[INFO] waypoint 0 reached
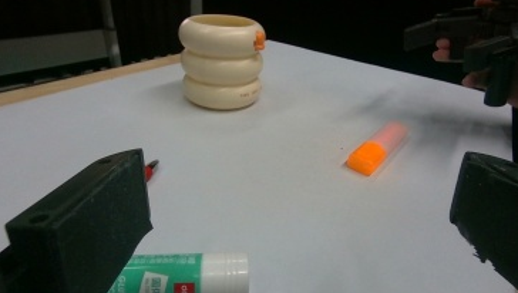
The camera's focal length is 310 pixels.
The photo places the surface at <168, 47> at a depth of 2.619 meters.
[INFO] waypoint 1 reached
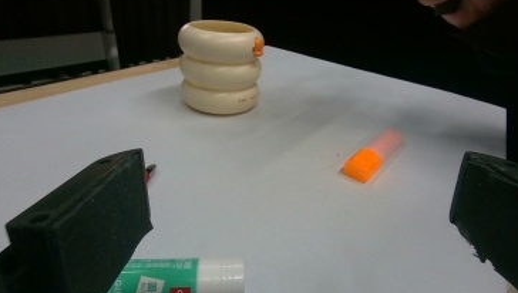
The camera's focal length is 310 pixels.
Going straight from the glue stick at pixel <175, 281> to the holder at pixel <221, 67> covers 0.257 meters.
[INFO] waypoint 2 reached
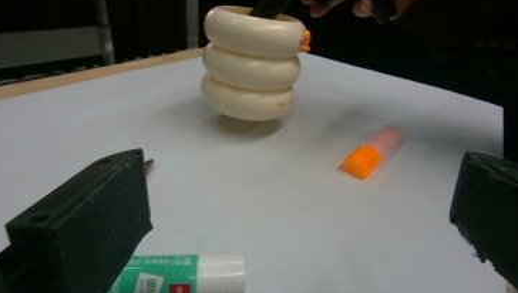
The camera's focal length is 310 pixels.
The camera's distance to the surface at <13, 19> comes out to 1.542 meters.
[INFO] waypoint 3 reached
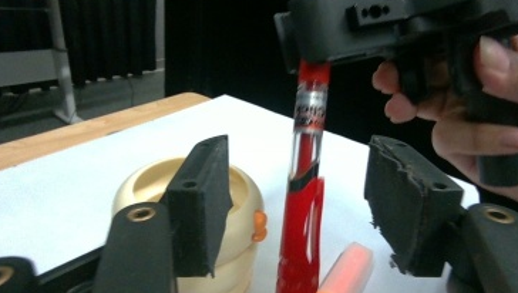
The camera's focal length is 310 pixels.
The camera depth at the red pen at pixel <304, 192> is 0.114 meters.
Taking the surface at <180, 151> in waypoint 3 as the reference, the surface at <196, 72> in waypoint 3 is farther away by 0.994 meters.
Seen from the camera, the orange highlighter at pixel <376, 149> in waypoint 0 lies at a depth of 0.299 meters.
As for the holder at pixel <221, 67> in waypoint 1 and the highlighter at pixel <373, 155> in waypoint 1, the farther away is the holder.
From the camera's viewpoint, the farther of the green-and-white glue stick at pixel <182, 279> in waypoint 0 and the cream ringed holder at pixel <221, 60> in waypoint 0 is the cream ringed holder.
